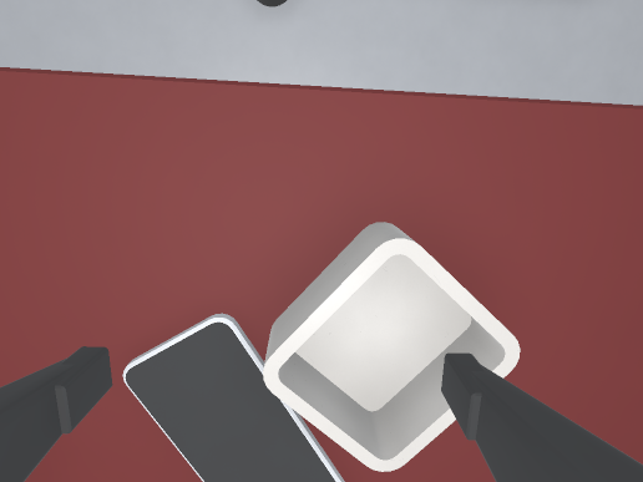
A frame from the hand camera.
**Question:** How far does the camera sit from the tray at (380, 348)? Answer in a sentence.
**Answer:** The estimated depth of the tray at (380, 348) from the camera is 21.4 cm.

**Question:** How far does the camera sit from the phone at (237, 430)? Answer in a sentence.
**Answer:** The estimated depth of the phone at (237, 430) from the camera is 21.5 cm.

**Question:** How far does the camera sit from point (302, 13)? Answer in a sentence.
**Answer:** The estimated depth of point (302, 13) from the camera is 81.1 cm.

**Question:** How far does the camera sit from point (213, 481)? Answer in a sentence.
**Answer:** The estimated depth of point (213, 481) from the camera is 22.2 cm.

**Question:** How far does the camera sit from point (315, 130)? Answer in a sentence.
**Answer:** The estimated depth of point (315, 130) from the camera is 19.1 cm.

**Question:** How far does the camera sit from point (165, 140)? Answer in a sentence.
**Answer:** The estimated depth of point (165, 140) from the camera is 18.9 cm.

